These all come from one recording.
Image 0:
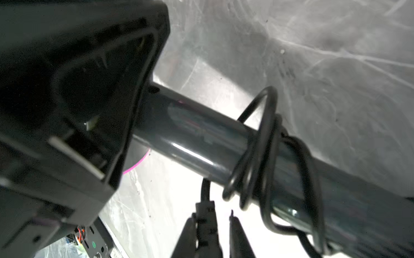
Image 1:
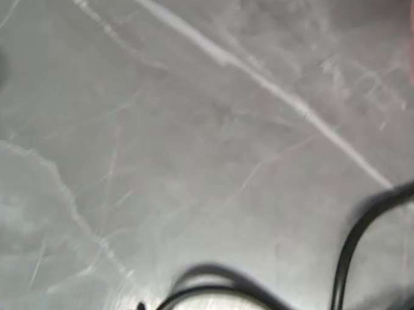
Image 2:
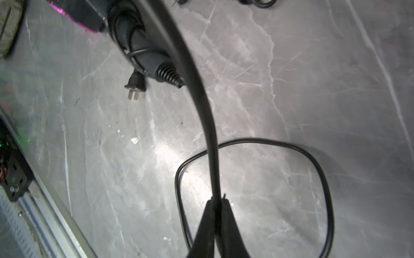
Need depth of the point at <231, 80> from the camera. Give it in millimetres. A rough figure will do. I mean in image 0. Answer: I'd estimate 155 mm.
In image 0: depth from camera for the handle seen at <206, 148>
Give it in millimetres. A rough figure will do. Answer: About 89 mm from the camera.
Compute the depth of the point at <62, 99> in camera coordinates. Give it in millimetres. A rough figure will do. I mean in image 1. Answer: Looks like 212 mm.
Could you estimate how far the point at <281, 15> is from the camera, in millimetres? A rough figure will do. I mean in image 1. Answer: 167 mm or so.
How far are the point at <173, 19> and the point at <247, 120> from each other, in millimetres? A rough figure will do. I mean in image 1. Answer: They're about 54 mm apart.
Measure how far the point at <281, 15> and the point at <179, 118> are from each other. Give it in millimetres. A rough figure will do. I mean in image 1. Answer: Around 63 mm.
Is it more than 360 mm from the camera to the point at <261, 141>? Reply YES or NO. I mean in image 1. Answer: NO
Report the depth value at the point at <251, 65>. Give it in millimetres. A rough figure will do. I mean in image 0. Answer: Roughly 144 mm from the viewpoint.
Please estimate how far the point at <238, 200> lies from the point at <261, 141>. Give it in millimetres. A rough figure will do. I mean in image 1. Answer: roughly 28 mm
